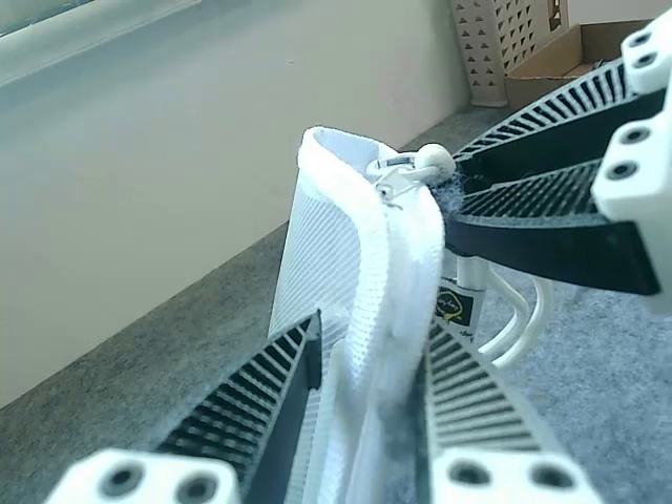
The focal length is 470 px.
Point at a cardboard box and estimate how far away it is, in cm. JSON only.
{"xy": [584, 46], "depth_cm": 61.3}
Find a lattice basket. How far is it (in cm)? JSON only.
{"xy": [500, 32], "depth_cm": 54.9}
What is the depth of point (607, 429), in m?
0.240
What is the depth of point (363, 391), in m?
0.110
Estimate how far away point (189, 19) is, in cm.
43.7
